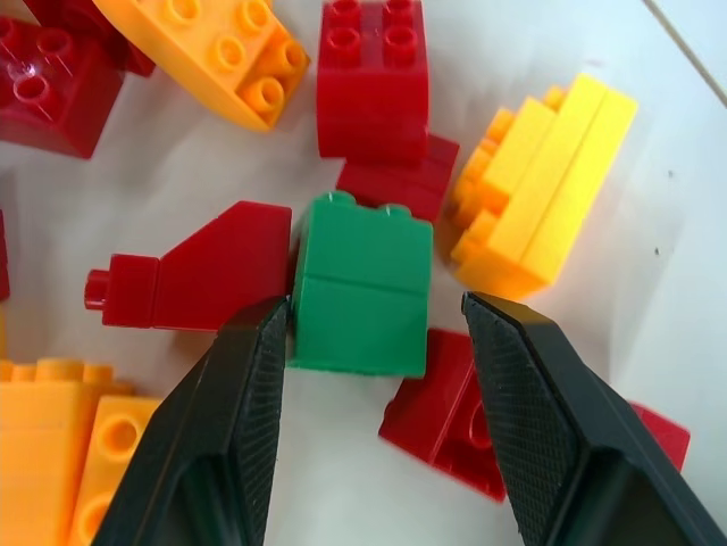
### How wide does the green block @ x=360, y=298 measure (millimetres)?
32 millimetres

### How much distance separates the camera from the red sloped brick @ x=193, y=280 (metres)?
0.10 metres

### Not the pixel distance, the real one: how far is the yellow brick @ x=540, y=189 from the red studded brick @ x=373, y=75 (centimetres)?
5 centimetres

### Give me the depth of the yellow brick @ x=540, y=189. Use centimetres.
11 centimetres

